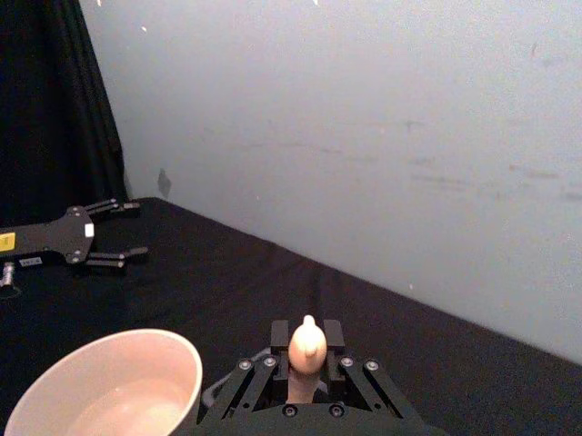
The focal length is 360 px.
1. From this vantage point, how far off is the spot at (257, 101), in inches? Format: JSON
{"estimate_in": 21.5}
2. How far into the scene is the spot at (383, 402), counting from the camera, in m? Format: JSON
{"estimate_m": 0.116}
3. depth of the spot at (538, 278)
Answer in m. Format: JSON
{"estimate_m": 0.356}
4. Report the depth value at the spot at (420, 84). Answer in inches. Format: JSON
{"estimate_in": 14.7}
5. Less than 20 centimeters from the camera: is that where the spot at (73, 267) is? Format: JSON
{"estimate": false}
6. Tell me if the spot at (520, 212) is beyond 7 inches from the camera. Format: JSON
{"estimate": true}
